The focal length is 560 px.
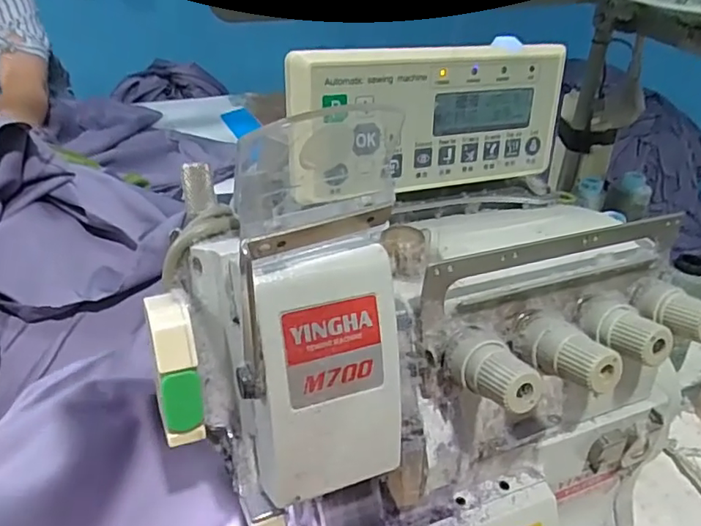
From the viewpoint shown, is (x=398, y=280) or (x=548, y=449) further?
(x=548, y=449)

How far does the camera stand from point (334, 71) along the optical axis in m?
0.250

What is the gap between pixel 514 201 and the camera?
1.024 ft

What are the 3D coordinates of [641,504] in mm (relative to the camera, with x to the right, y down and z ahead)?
(204, 169, 392)

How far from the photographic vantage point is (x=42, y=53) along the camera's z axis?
0.979m

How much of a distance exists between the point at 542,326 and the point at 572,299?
35mm

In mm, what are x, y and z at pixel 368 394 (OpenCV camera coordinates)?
(6, 45, 191)

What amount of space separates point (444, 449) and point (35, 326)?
34.3 cm

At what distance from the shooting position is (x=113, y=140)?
91.4cm

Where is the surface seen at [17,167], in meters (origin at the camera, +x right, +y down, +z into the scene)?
(-0.268, -0.077, 0.458)

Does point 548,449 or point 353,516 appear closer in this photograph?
point 353,516

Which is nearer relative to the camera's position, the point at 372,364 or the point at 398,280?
the point at 372,364

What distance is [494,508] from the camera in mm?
266

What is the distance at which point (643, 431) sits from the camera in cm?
29.4

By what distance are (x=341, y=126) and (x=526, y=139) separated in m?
0.111

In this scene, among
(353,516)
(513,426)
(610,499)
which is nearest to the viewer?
(353,516)

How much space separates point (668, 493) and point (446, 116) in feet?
1.037

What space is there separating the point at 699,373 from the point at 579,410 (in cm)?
27.9

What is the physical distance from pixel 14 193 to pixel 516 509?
1.423ft

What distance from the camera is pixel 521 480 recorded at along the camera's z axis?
0.277 metres

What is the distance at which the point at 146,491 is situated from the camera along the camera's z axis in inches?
10.13

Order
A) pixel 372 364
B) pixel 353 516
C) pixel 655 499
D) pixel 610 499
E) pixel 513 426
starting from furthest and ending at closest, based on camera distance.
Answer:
pixel 655 499, pixel 610 499, pixel 513 426, pixel 353 516, pixel 372 364

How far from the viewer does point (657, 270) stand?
26.1cm
